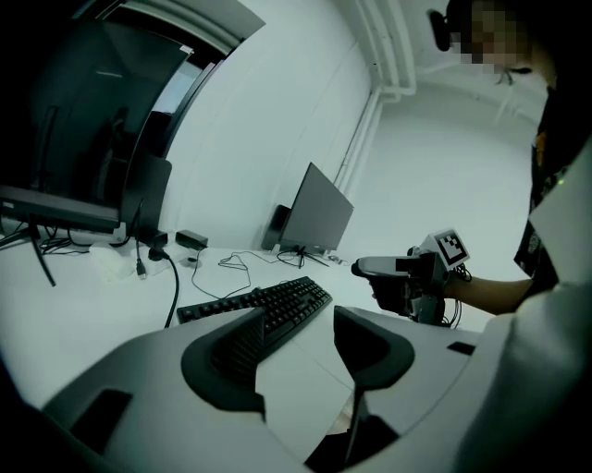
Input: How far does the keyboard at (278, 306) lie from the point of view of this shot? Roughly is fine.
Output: 310 mm
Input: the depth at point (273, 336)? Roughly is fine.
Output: 221 mm
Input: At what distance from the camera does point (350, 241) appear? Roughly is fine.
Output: 1347 mm
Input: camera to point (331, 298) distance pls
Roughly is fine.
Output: 473 mm
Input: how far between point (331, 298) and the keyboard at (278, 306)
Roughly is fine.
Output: 240 mm
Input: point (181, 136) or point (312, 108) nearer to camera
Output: Point (181, 136)
